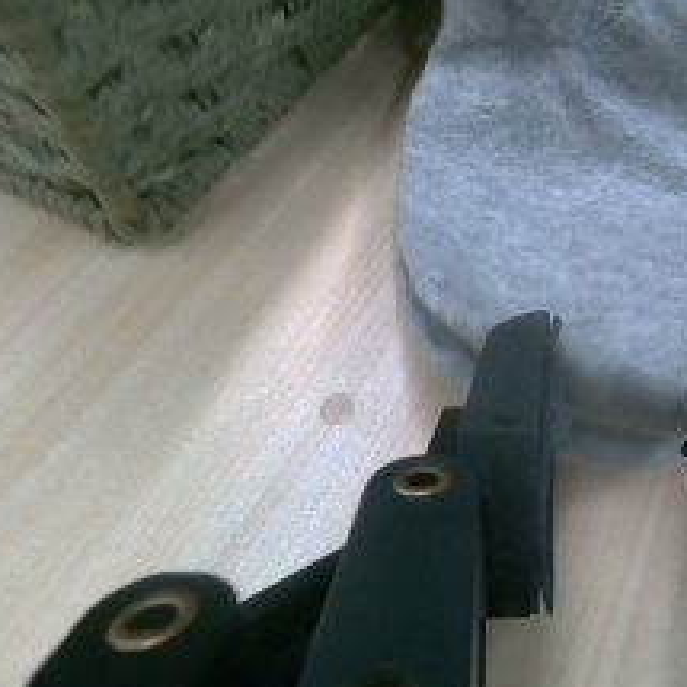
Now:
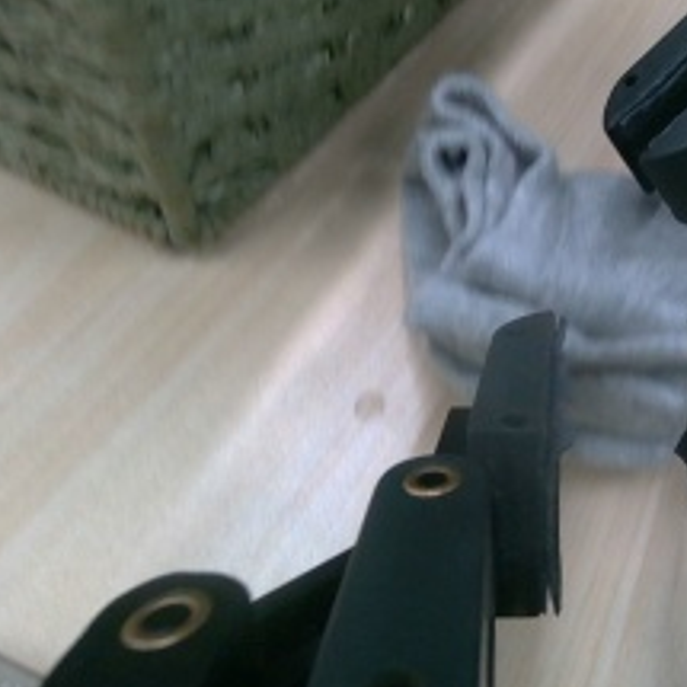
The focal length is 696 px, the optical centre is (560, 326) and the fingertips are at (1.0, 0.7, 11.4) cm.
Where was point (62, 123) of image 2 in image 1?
out of view
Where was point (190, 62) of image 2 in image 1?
[105, 27]
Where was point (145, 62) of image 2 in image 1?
[45, 29]
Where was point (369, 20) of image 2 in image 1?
out of view
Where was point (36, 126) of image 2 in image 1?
out of view
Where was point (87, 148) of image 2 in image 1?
[8, 131]
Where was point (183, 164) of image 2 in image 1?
[114, 146]
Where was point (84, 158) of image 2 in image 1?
[7, 142]
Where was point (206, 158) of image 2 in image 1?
[141, 138]
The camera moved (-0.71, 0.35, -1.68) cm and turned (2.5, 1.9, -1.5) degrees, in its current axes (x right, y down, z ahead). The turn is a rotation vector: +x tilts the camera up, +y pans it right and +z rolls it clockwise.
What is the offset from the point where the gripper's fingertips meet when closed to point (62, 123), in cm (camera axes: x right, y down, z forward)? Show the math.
Match in image 1: out of view, so can't triangulate
Depth ≈ 13.3 cm
Right of the camera = (x - centre x) * depth / focal length = (62 - 560) * 13.3 / 696 = -9.5 cm
Down from the camera = (y - centre y) * depth / focal length = (123 - 326) * 13.3 / 696 = -3.9 cm
From the fingertips = (right, down, depth) - fingertips = (-9.5, -3.9, 13.3) - (1.0, 0.7, 11.4) = (-10.5, -4.6, 1.9) cm
Between the fingers? no
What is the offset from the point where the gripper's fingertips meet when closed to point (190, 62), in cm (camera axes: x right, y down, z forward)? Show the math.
Match in image 1: (105, 27)
Lens distortion: small
Corrected for the turn = (105, 27) rotated by (-2.5, -1.9, 1.5) degrees = (88, 44)
Shift in x = 88 - 190 = -102 px
Pixels from centre = 88 - 560 = -472 px
Depth = (focal length * move right - pixels from centre * move ahead) / shift = (696 * (-0.71) - (-472) * (-1.68)) / (-102) = (-494.16 - 792.96) / (-102) = -1287.12 / (-102) = 12.6 cm
Right of the camera = (x - centre x) * depth / focal length = (190 - 560) * 12.6 / 696 = -6.7 cm
Down from the camera = (y - centre y) * depth / focal length = (62 - 326) * 12.6 / 696 = -4.8 cm
From the fingertips = (right, down, depth) - fingertips = (-6.7, -4.8, 12.6) - (1.0, 0.7, 11.4) = (-7.7, -5.5, 1.2) cm
Between the fingers? no
